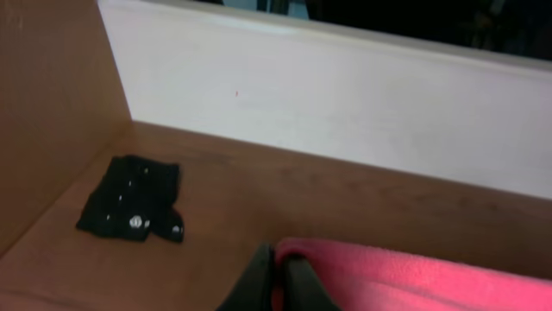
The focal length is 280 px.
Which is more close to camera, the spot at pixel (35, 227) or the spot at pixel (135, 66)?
spot at pixel (35, 227)
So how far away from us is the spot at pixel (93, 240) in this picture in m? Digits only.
0.605
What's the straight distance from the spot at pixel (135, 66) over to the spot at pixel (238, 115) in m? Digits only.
0.315
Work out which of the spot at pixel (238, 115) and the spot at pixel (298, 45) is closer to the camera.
spot at pixel (298, 45)
